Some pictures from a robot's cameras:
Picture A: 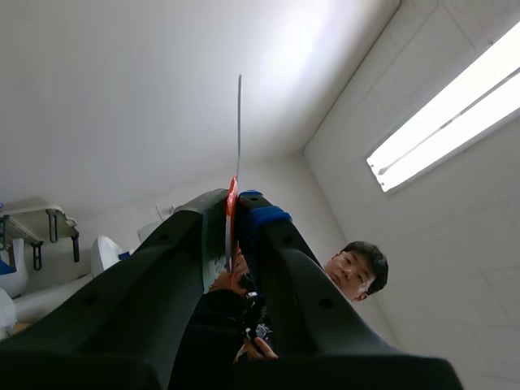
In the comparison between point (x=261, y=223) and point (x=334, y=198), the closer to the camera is point (x=261, y=223).
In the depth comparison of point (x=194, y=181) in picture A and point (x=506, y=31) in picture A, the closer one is point (x=506, y=31) in picture A.
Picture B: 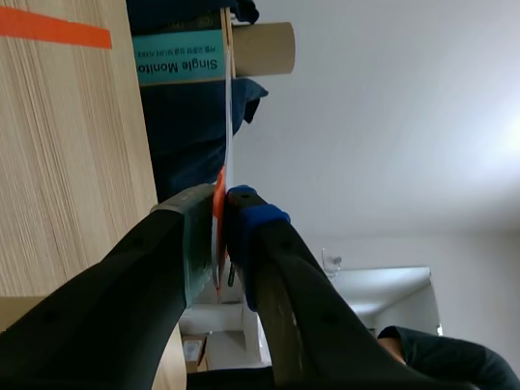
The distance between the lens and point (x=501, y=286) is 8 ft.
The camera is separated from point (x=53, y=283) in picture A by 8 ft.
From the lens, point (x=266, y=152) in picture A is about 9 ft away.
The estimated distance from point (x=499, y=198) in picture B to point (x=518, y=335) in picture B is 3 ft.
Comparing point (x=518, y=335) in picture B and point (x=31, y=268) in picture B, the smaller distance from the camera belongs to point (x=31, y=268) in picture B.
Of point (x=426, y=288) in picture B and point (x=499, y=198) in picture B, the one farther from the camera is point (x=426, y=288) in picture B.
